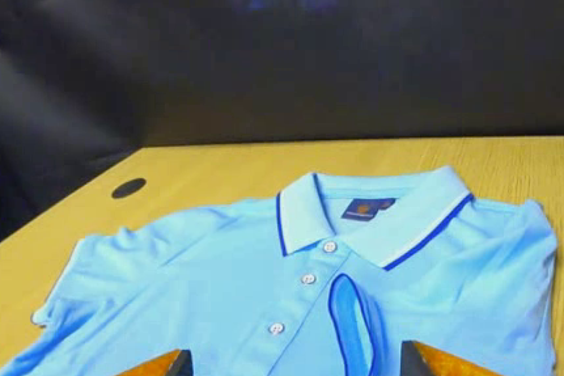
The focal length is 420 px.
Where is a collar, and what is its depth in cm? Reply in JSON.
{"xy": [431, 193], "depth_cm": 34.9}
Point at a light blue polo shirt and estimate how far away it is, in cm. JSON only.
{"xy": [181, 284], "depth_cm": 32.0}
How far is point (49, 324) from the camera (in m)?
0.30
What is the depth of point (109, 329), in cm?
28.3
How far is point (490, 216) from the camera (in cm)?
30.7
